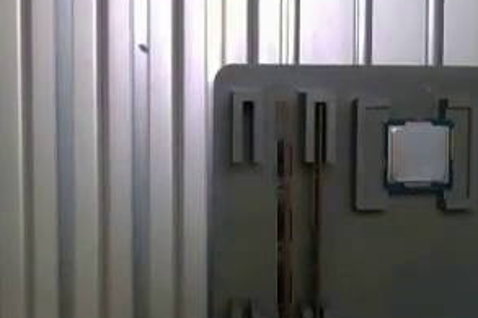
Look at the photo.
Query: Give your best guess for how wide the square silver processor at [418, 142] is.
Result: 0.032 meters
